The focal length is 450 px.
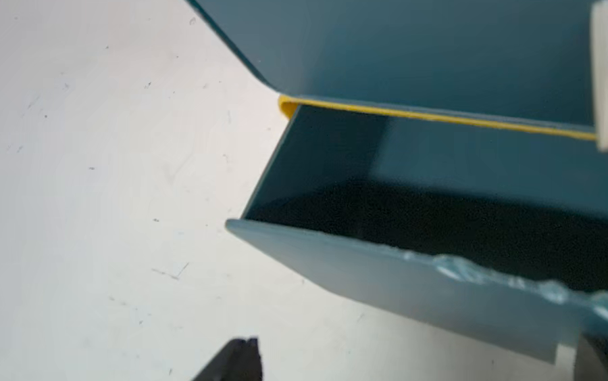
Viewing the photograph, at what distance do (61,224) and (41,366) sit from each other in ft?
0.209

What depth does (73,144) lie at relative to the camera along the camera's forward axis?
29.7 cm

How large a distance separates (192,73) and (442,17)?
0.743ft

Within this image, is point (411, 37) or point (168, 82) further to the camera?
point (168, 82)

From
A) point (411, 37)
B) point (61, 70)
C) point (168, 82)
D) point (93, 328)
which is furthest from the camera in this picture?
point (61, 70)

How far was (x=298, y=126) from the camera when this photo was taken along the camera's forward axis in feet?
0.496

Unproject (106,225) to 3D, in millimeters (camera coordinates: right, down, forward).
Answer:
(-92, 12, 257)

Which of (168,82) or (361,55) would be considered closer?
(361,55)

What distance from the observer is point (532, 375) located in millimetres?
144

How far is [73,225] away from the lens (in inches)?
10.52

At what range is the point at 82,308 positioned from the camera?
24.1cm

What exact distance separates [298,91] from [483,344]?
0.335 ft

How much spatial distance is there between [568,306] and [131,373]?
0.180 m

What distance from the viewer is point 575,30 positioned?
0.202 ft

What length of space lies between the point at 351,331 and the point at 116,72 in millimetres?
222

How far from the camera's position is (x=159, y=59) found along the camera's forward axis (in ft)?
0.976

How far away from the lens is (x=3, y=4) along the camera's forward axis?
42.2 centimetres

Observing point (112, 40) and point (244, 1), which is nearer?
point (244, 1)

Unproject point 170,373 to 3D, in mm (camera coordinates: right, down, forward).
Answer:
(-47, 63, 205)

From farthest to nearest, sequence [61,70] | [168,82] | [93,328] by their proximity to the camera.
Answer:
[61,70] > [168,82] > [93,328]

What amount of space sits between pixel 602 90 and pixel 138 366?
0.671 feet

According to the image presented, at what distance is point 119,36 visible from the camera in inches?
12.95

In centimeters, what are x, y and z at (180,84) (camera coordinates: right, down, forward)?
(-6.8, -5.9, 28.0)
